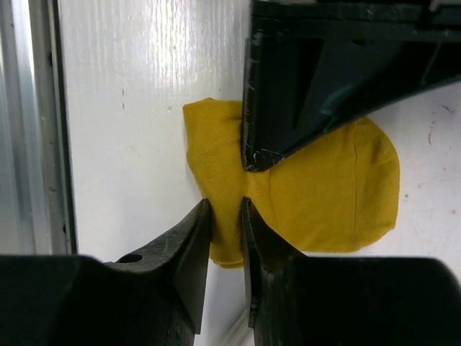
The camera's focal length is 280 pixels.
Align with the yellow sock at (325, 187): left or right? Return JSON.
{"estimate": "right"}

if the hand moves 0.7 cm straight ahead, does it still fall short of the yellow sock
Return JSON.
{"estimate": true}

